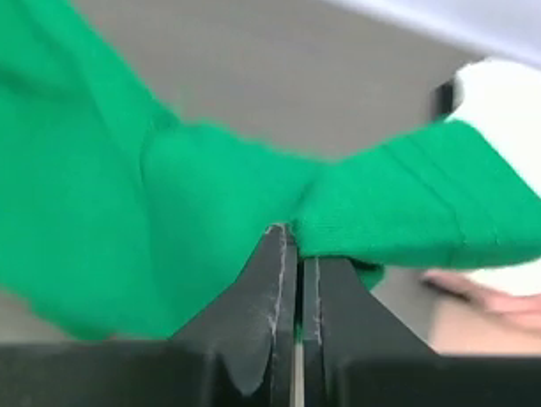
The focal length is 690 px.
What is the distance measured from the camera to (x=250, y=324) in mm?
90

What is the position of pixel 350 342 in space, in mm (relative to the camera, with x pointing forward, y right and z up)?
(83, 10, -16)

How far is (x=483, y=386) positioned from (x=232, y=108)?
2.254 feet

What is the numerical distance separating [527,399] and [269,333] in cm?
5.6

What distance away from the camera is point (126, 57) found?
0.730 meters

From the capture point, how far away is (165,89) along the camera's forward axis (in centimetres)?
71.5

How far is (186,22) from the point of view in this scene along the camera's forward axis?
2.505 feet

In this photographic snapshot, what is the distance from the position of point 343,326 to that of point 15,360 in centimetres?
5.8

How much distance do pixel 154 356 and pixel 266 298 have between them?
0.210 feet

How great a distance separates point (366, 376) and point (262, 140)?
664 millimetres

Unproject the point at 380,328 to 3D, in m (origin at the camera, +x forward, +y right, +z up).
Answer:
(0.088, 0.014, -0.016)

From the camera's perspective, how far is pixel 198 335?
0.087 metres

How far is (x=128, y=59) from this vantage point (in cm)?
72.9

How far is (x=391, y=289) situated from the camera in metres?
0.626

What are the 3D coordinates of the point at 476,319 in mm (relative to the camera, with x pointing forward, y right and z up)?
(612, 183, -103)

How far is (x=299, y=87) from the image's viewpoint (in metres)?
0.732

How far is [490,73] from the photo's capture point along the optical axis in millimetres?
643
